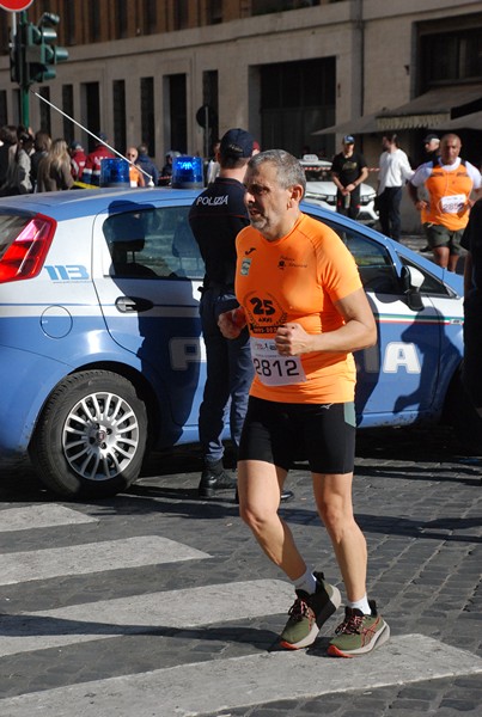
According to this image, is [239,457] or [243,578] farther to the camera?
[243,578]

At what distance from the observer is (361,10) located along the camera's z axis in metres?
40.5

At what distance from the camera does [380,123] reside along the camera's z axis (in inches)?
1540

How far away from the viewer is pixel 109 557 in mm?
6559

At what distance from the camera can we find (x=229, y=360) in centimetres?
769

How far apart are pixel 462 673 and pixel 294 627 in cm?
63

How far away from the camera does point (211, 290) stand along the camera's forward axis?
300 inches

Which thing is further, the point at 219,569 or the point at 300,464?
the point at 300,464

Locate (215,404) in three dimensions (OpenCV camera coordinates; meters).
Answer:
(-0.14, 0.25, 7.80)

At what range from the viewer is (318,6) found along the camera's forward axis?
42.0 m

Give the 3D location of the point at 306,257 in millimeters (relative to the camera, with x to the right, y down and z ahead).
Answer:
(231, -354, 5020)

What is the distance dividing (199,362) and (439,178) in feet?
27.2

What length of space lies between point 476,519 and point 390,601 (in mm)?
1661

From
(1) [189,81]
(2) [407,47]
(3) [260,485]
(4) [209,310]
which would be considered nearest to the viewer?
(3) [260,485]

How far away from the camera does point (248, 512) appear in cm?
505

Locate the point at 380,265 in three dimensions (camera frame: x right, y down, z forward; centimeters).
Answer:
(84, -56, 859)

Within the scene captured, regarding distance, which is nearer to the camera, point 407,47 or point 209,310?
point 209,310

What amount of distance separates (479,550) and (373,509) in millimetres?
959

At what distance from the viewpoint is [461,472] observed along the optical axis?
865 cm

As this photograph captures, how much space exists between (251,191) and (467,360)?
198 cm

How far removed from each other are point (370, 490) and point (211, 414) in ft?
3.39

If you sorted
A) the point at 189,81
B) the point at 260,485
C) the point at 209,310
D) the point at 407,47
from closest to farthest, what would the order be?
the point at 260,485
the point at 209,310
the point at 407,47
the point at 189,81

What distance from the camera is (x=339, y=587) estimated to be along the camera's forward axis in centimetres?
602
